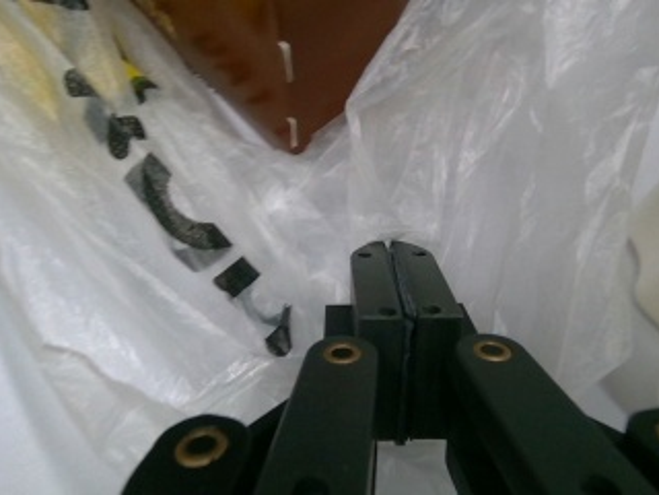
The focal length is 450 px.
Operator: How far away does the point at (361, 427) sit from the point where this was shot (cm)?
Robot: 5.6 centimetres
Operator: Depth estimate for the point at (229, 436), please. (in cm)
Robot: 5.7 centimetres
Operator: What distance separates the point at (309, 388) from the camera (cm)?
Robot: 6.1 centimetres
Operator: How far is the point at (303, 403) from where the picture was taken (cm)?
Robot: 5.9 centimetres
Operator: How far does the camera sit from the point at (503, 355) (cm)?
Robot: 6.9 centimetres
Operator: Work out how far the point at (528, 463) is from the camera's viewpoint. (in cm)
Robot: 5.0 centimetres
